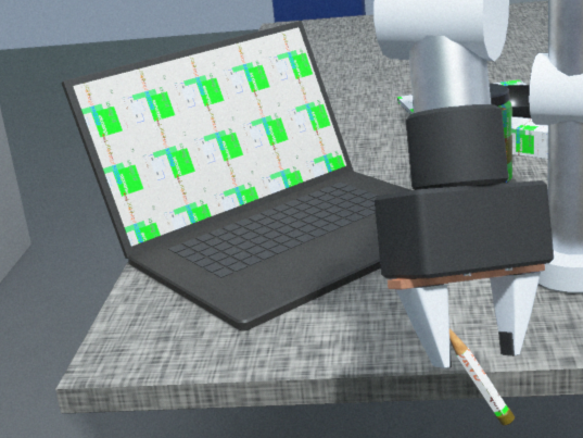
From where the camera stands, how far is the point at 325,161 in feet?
4.11

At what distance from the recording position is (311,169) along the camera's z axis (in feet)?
4.07

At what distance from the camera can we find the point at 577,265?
91.2cm

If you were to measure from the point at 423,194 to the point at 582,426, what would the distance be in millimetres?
1433

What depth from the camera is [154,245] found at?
1.11m

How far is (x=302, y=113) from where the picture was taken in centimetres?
124.3

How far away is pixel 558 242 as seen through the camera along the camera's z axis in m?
0.93

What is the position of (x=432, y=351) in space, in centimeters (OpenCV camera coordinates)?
(9.3, 8.7, 62.1)

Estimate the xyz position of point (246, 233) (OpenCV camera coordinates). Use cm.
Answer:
(-5.3, 1.7, 111.7)

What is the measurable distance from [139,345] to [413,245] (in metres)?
0.41

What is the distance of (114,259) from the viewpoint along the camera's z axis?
283.7 cm

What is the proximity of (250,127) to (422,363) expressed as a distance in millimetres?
465

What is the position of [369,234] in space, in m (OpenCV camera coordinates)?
(0.089, 0.017, 1.079)

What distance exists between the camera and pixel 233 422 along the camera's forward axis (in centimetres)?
200.4

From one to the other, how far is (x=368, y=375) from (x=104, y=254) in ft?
7.01

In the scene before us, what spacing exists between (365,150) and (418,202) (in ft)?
2.61

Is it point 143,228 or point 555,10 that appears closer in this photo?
point 555,10

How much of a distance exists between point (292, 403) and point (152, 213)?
35.4cm

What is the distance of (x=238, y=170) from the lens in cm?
118.1
